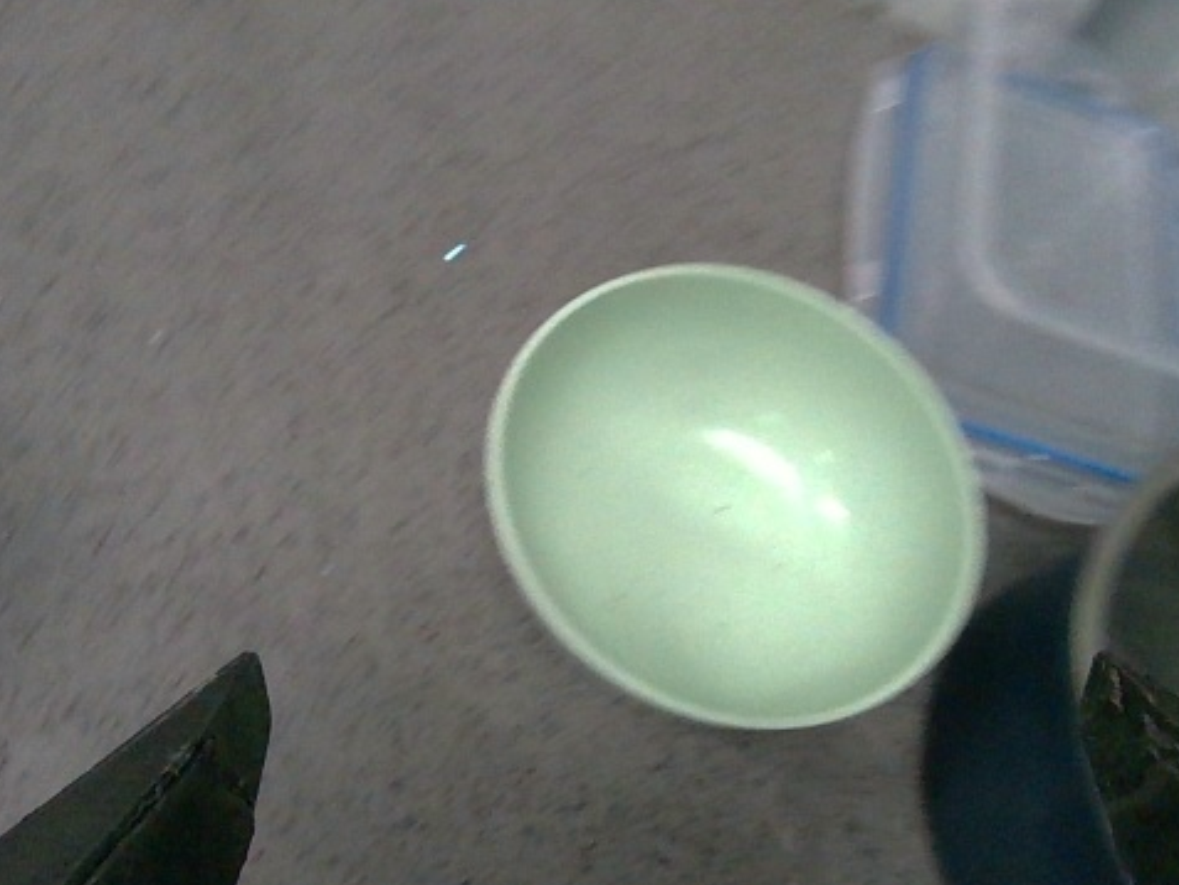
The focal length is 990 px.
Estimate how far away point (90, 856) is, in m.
0.071
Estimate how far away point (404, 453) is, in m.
0.315
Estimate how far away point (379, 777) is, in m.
0.267
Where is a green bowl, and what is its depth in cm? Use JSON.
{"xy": [737, 503], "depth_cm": 32.1}
